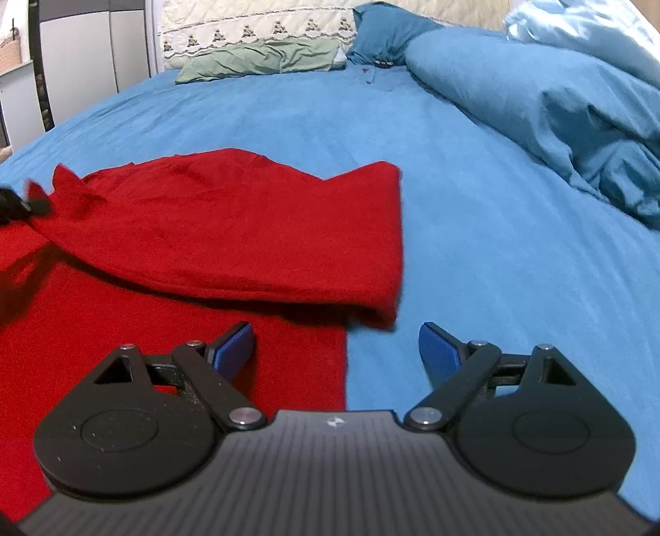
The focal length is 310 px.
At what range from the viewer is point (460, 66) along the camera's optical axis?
48.0cm

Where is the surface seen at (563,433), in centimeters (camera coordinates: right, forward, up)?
(4.6, 4.1, -3.5)

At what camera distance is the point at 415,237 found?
213 mm

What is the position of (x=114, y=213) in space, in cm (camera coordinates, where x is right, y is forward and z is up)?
(-18.0, 20.1, 3.8)

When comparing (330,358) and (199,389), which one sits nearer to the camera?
(199,389)

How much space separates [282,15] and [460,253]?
1.44 meters

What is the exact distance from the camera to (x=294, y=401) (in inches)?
4.38

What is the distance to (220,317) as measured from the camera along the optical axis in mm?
144

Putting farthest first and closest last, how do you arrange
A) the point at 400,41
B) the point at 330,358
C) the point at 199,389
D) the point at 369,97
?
1. the point at 400,41
2. the point at 369,97
3. the point at 330,358
4. the point at 199,389

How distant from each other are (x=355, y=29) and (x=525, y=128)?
1.17 meters

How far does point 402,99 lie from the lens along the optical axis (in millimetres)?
550

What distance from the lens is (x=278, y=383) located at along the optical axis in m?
0.12

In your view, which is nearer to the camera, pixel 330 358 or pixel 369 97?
pixel 330 358

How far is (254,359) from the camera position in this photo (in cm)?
12.6

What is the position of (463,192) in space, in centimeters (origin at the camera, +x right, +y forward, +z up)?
(12.5, 27.3, 6.6)

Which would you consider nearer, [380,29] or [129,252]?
[129,252]

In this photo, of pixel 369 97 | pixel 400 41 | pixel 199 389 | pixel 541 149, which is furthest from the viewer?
pixel 400 41

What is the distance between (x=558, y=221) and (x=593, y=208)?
76mm

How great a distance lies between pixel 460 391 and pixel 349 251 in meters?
0.11

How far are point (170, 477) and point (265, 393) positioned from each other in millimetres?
80

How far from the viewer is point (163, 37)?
3.526 ft

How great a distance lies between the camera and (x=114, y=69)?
1.00 meters

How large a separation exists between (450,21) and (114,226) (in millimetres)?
1547
